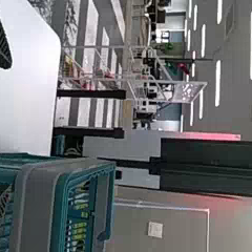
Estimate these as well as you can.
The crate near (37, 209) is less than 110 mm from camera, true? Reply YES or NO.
NO

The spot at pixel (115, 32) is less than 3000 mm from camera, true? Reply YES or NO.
NO

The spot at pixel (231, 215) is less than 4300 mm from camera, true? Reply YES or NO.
YES

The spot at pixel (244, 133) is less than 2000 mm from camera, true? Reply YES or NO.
NO

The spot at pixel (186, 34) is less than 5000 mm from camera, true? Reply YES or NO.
NO

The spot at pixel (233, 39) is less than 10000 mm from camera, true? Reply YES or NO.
YES

